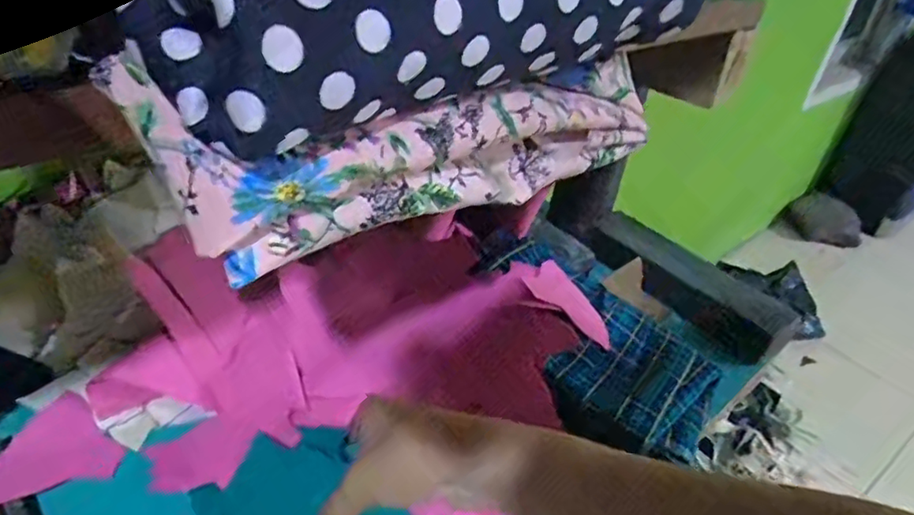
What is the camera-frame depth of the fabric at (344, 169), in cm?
21.4
